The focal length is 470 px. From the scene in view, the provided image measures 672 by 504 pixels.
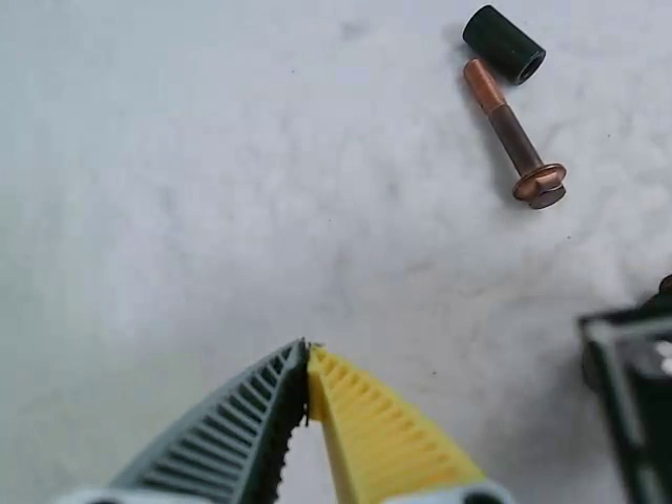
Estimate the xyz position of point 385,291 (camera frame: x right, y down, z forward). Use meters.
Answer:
(0.017, 0.013, 0.166)

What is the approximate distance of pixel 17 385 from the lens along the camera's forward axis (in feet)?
0.519

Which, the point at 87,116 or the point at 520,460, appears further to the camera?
the point at 87,116

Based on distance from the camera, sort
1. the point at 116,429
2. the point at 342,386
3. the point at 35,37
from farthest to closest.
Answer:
1. the point at 35,37
2. the point at 116,429
3. the point at 342,386

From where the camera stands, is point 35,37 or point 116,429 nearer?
point 116,429

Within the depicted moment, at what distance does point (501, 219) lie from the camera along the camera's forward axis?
0.173 m

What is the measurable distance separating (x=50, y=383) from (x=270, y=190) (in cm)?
10.0

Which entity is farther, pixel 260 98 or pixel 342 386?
pixel 260 98

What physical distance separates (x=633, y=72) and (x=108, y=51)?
22.1 centimetres

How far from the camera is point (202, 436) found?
9.2 centimetres

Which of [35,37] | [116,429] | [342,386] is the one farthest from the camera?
[35,37]

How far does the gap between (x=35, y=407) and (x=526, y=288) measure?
169mm

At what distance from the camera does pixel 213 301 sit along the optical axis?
0.166 metres

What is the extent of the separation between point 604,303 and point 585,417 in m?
0.038

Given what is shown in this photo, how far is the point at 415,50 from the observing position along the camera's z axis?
201mm

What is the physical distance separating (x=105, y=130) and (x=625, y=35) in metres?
0.220

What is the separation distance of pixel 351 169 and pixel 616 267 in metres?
0.101

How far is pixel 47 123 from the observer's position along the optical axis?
195 mm

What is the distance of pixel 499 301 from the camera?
0.163 meters

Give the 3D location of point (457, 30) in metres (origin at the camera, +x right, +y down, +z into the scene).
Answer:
(0.051, -0.095, 0.204)

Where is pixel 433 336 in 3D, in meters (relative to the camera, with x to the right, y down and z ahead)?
(0.032, 0.028, 0.160)

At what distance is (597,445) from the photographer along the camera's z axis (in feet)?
0.482

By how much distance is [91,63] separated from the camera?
205mm
